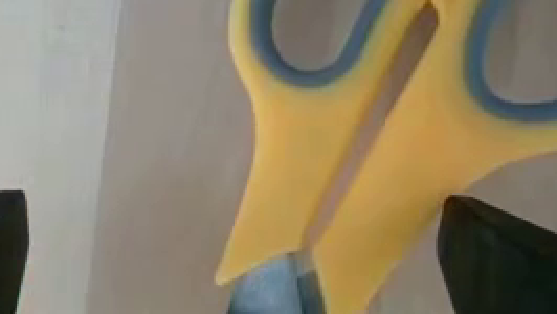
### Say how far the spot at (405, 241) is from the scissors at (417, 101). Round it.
0.02m

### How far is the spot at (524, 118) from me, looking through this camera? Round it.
0.11m

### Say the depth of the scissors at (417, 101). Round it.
0.11m

